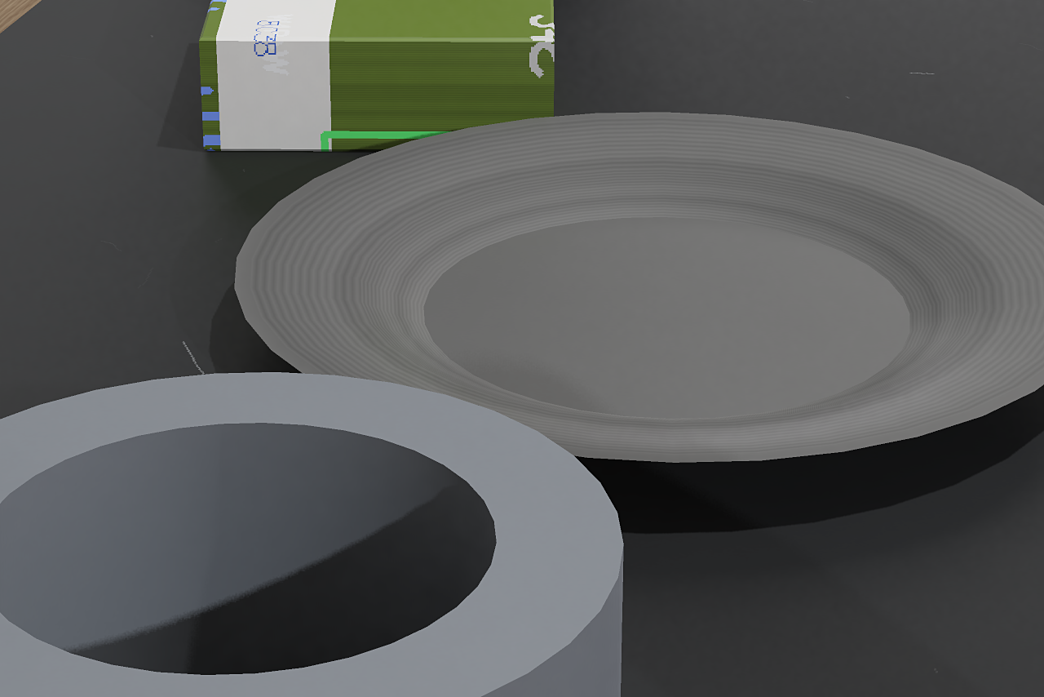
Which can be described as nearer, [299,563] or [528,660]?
[528,660]

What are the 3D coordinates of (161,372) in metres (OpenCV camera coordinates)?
(-0.072, 0.005, 0.597)

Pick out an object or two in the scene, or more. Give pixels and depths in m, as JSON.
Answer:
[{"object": "box", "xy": [369, 71], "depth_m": 0.698}]

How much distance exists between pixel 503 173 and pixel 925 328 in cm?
11.1

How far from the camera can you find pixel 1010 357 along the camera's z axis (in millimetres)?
575

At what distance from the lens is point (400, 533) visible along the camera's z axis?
0.469 meters

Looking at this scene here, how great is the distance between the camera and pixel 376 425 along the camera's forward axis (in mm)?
468

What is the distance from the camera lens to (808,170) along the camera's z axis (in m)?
0.667

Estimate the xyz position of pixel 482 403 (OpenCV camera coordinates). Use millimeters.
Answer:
(-7, 10, 559)

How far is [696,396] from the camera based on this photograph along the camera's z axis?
579mm

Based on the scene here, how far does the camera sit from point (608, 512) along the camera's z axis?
443 mm

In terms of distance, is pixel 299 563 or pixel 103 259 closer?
pixel 299 563

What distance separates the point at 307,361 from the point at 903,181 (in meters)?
0.159

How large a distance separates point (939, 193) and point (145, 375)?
180mm

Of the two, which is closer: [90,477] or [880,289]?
[90,477]

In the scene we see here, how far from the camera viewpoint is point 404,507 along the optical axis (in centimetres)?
46.6

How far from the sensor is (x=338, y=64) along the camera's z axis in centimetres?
69.7

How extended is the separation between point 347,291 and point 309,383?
126mm
